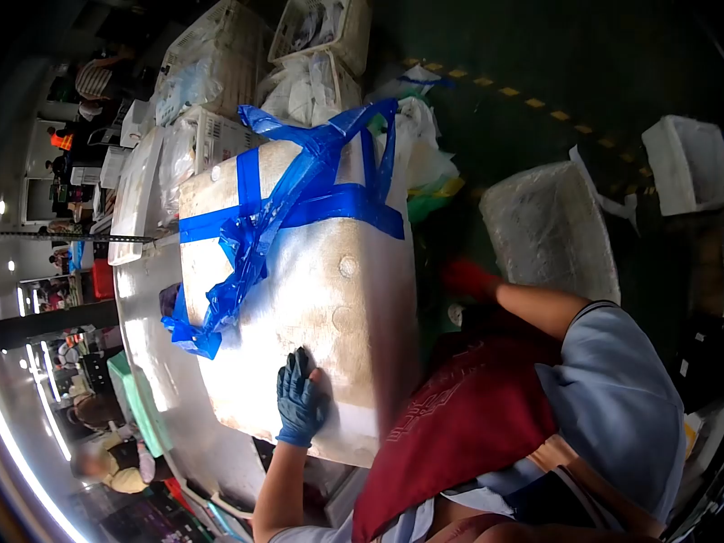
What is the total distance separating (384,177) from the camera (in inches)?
16.25

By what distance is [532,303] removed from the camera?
0.361 meters

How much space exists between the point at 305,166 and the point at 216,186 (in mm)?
226

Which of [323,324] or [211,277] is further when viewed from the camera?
[211,277]

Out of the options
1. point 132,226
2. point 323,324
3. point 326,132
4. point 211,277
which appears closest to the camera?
point 326,132

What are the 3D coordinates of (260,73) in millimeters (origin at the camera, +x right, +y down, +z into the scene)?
(-504, -952, 1026)

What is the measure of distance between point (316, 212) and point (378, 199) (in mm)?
97

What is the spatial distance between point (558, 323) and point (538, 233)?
0.888 meters

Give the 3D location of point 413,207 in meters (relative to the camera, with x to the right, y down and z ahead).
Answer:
(0.198, -0.247, 1.035)

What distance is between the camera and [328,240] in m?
0.385

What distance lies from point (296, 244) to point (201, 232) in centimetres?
24.4

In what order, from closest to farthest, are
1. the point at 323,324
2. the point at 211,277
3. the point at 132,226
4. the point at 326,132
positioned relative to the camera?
the point at 326,132 < the point at 323,324 < the point at 211,277 < the point at 132,226

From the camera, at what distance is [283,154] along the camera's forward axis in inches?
15.69

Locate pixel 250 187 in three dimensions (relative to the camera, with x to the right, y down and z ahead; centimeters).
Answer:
(-19.1, -14.2, 42.9)

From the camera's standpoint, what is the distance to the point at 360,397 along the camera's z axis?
39.4 centimetres

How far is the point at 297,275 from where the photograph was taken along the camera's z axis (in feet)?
1.354

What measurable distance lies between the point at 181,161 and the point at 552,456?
119.2cm

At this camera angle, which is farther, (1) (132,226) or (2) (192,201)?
(1) (132,226)

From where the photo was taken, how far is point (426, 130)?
3.478 feet

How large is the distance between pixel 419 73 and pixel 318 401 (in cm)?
150.5

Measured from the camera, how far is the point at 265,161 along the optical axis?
412 millimetres

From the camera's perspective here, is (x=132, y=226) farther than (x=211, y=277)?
Yes

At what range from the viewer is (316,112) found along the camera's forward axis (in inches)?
38.35
